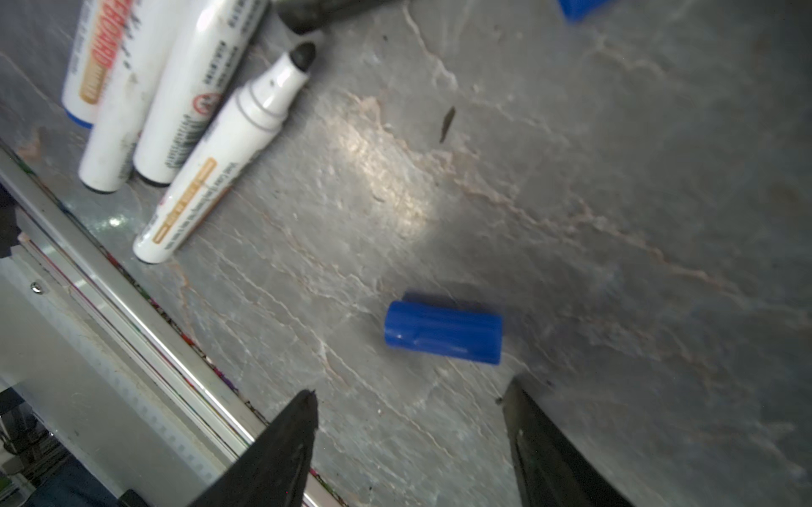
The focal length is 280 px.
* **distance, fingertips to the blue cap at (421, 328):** 1.2 in.
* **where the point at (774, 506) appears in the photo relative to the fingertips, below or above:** Below.
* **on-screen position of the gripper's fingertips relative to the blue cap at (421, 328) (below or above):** Below.
